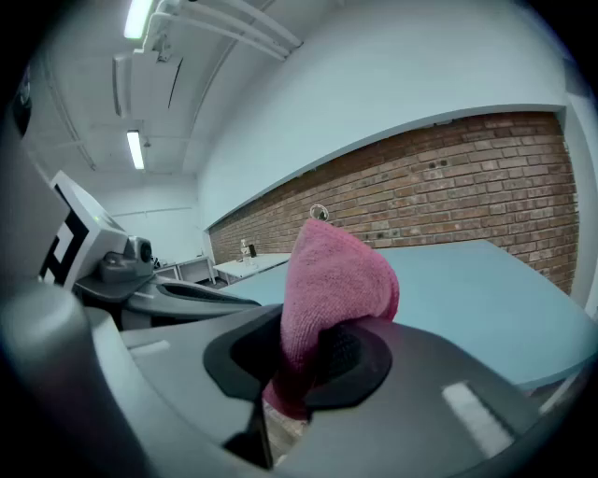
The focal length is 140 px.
Q: Find the depth of the spot at (359,123). (Unit: m) Number only.
A: 0.65
Q: Depth-wise, the spot at (250,239) or the spot at (179,155): which comes first?
A: spot at (250,239)
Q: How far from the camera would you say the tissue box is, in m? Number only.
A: not in view
Q: Where in the image can you see the pink cloth?
A: (332,275)
